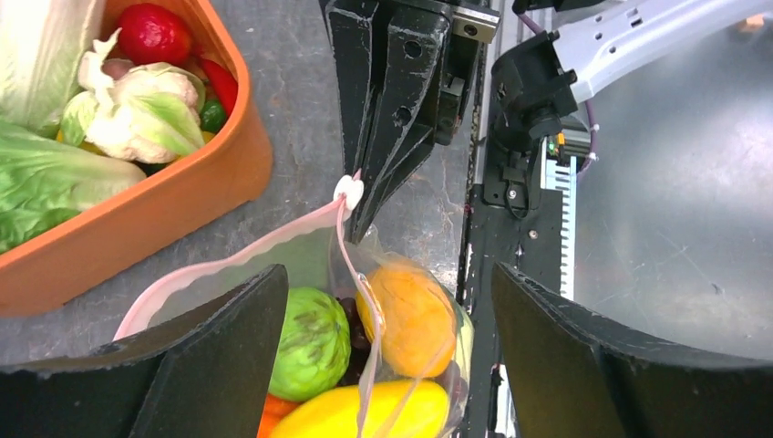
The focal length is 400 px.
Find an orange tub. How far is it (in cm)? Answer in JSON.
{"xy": [52, 268], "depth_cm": 33.9}
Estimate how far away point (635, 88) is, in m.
0.536
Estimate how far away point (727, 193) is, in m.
0.495
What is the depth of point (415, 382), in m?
0.247
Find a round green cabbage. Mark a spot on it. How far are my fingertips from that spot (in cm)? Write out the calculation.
Where the fingertips would meet: pixel (387, 269), depth ≈ 14.9 cm
Round green cabbage: pixel (314, 347), depth ≈ 23.9 cm
Forward = object depth - fingertip depth = 23.9 - 14.9 = 9.0 cm
Right of the fingertips ≈ -4.5 cm
Down from the fingertips ≈ 5.8 cm
Straight-line distance = sqrt(forward^2 + right^2 + down^2) = sqrt(9.0^2 + (-4.5)^2 + 5.8^2) = 11.6 cm
